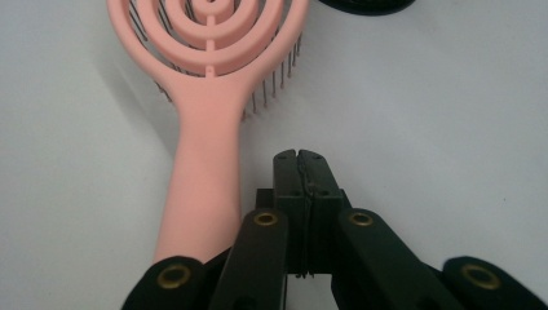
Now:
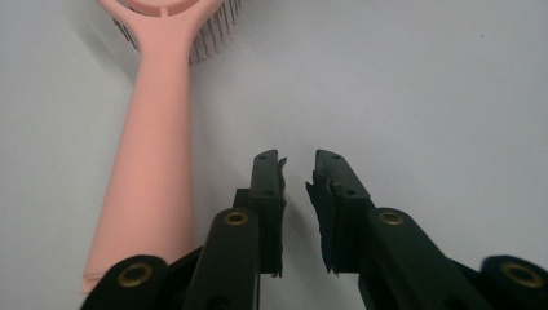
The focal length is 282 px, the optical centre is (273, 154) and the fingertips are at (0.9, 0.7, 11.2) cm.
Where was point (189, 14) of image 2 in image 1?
[242, 75]
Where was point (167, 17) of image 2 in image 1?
[214, 77]
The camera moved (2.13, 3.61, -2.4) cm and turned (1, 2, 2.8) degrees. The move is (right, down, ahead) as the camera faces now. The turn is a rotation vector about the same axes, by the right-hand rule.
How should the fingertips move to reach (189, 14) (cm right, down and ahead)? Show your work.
In image 1: (242, 75)
Lens distortion: small
With the camera's turn undone = (242, 75) rotated by (-1, -2, -2.8) degrees = (228, 82)
Parallax in y = 82 − 14 = 68 px
Pixels from centre = 82 − 154 = -72 px
Depth = (focal length × move down − pixels from centre × move ahead) / parallax = (282 × 3.61 − (-72) × (-2.4)) / 68 = (1018.02 − 172.8) / 68 = 845.22 / 68 = 12.4 cm
Right of the camera = (x − centre x) × depth / focal length = (189 − 273) × 12.4 / 282 = -3.7 cm
Down from the camera = (y − centre y) × depth / focal length = (14 − 154) × 12.4 / 282 = -6.2 cm
From the fingertips = (right, down, depth) − fingertips = (-3.7, -6.2, 12.4) − (0.9, 0.7, 11.2) = (-4.6, -6.9, 1.2) cm
Would the fingertips close on that exact spot? no
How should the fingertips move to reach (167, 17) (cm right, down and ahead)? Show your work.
In image 1: (214, 77)
Lens distortion: small
With the camera's turn undone = (214, 77) rotated by (-1, -2, -2.8) degrees = (200, 85)
Parallax in y = 85 − 17 = 68 px
Pixels from centre = 85 − 154 = -69 px
Depth = (focal length × move down − pixels from centre × move ahead) / parallax = (282 × 3.61 − (-69) × (-2.4)) / 68 = (1018.02 − 165.6) / 68 = 852.42 / 68 = 12.5 cm
Right of the camera = (x − centre x) × depth / focal length = (167 − 273) × 12.5 / 282 = -4.7 cm
Down from the camera = (y − centre y) × depth / focal length = (17 − 154) × 12.5 / 282 = -6.1 cm
From the fingertips = (right, down, depth) − fingertips = (-4.7, -6.1, 12.5) − (0.9, 0.7, 11.2) = (-5.6, -6.8, 1.3) cm
Would the fingertips close on that exact spot? no
